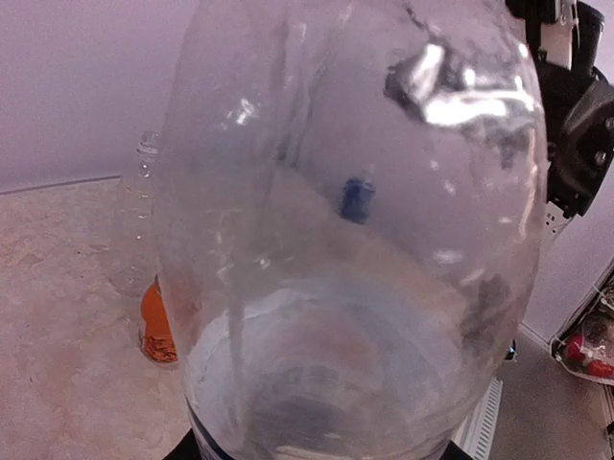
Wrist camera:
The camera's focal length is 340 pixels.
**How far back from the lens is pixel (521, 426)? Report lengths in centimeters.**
44.1 centimeters

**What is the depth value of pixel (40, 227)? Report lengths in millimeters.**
413 millimeters

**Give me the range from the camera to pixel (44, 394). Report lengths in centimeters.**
23.5 centimeters

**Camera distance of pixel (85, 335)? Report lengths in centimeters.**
31.7 centimeters

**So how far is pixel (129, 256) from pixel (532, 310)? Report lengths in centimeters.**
94.2 centimeters

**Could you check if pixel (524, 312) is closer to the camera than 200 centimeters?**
yep

